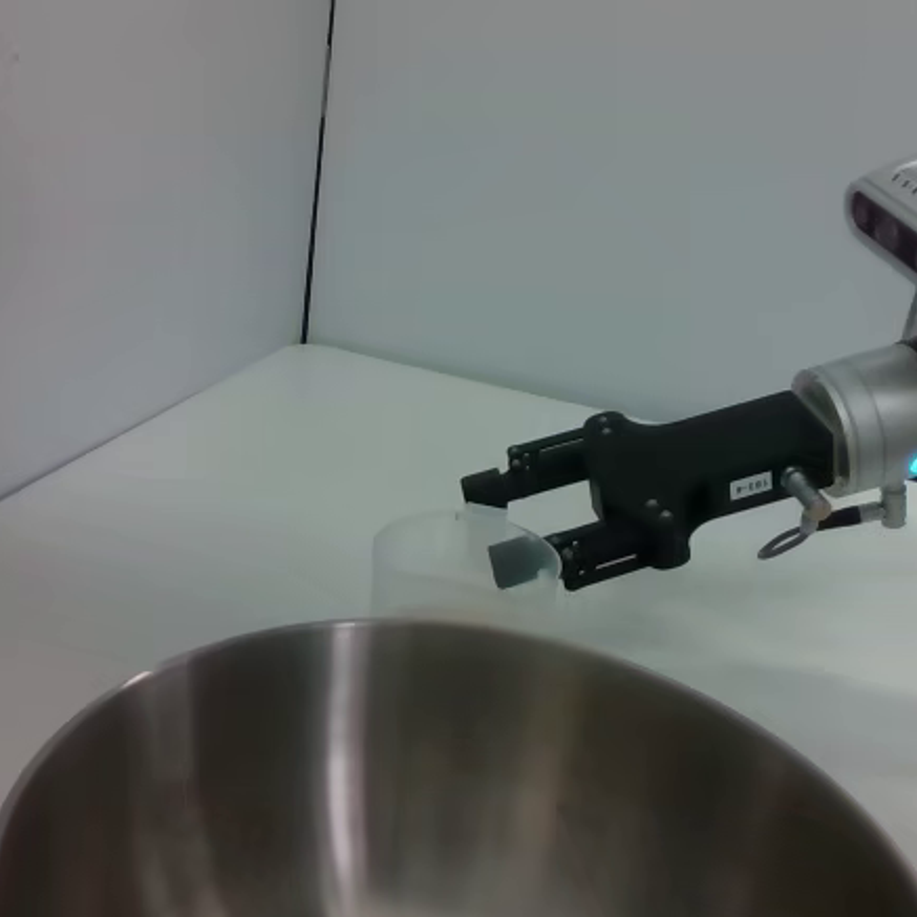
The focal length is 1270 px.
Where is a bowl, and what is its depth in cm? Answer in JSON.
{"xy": [330, 813], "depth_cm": 38.8}
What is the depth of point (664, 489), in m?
0.504
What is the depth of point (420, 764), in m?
0.396
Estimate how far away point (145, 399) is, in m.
0.750
